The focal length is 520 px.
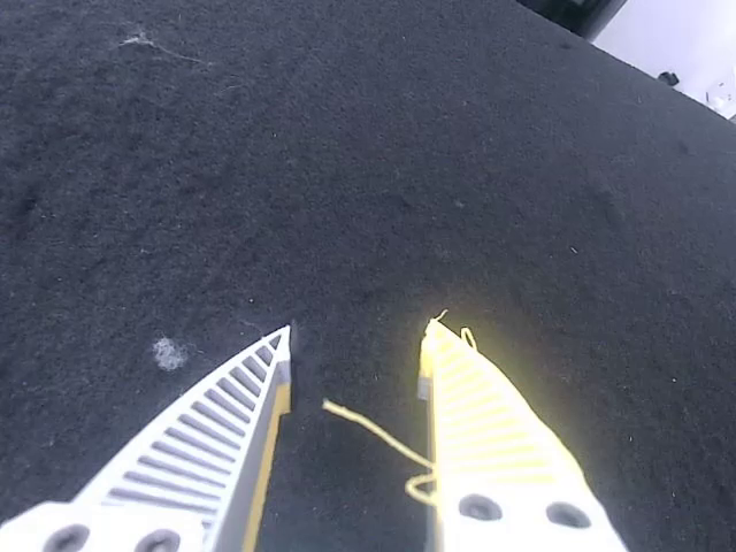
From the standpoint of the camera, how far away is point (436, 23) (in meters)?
0.322

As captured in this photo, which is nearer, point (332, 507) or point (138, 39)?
point (332, 507)

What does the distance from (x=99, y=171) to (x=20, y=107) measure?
4.2 cm

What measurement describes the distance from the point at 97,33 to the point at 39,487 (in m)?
0.188

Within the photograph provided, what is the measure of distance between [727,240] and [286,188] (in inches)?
10.35

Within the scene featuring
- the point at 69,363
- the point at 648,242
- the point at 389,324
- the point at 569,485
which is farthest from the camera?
the point at 648,242

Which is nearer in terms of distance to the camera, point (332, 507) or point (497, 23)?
point (332, 507)

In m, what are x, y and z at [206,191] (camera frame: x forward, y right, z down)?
(0.211, -0.060, -0.031)

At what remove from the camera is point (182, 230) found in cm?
19.9

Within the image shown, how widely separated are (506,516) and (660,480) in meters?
0.177

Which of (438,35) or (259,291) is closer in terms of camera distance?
(259,291)

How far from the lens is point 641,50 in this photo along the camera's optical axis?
4.749 ft

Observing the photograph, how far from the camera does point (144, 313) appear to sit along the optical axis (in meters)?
0.180

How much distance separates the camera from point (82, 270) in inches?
7.10

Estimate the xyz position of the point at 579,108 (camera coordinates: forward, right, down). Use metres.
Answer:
(0.325, 0.139, -0.099)

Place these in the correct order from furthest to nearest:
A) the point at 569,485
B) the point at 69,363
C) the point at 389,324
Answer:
1. the point at 389,324
2. the point at 69,363
3. the point at 569,485

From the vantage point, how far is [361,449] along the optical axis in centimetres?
18.0

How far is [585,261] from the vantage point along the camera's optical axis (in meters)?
0.260

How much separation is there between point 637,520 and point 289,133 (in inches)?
8.36

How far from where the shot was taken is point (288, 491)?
0.545 feet

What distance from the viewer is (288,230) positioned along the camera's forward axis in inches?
8.41

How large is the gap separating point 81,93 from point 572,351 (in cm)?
23.3

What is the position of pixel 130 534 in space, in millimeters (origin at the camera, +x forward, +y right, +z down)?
(68, -29, 34)
